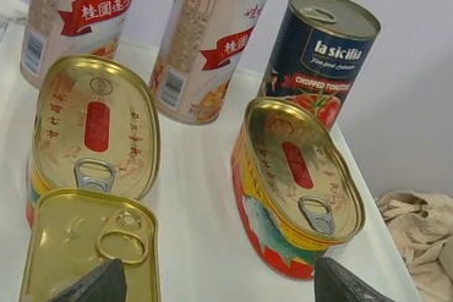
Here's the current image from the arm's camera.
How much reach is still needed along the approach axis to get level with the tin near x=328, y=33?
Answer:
23.5 centimeters
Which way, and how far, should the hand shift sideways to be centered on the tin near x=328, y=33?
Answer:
7.9 centimeters to the right
